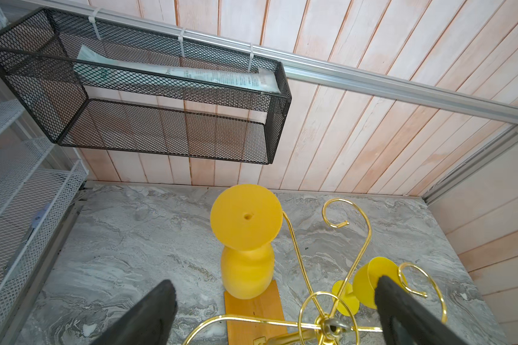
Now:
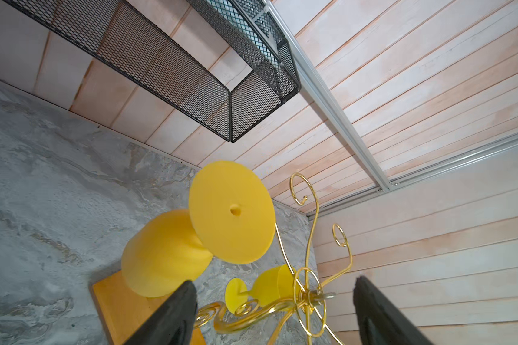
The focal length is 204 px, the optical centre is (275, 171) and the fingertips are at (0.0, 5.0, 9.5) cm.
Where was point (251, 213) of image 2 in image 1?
[259, 215]
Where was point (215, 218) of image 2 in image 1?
[233, 226]
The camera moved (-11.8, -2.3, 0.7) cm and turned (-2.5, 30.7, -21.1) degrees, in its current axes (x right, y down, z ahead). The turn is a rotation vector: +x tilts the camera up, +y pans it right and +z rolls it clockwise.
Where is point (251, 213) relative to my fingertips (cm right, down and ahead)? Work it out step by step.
Match in image 1: (259, 215)
Lens distortion: small
With the camera's turn undone = (259, 215) rotated by (2.5, -30.7, 21.1) degrees = (116, 181)
Disparity in x = 116 - 251 = -135 px
Pixels from centre = 116 - 275 = -159 px
Depth = (focal length * move right - pixels from centre * move ahead) / disparity = (204 * (-11.8) - (-159) * 0.7) / (-135) = (-2407.2 - (-111.3)) / (-135) = -2295.9 / (-135) = 17.0 cm
Right of the camera ≈ -2.0 cm
Down from the camera ≈ 3.3 cm
Offset = (right, down, depth) - fingertips = (-2.0, 3.3, 17.0) - (0.0, 5.0, 9.5) = (-2.0, -1.7, 7.5) cm
Between the fingers? no
